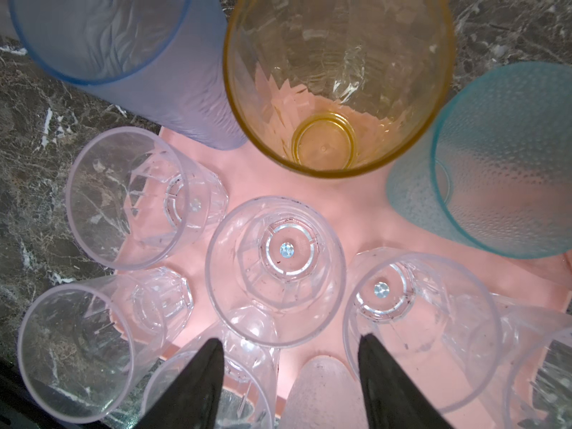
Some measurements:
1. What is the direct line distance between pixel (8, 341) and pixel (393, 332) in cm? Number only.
41.2
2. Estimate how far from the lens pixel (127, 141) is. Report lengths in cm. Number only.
16.3
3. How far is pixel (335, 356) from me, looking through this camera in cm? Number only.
22.5
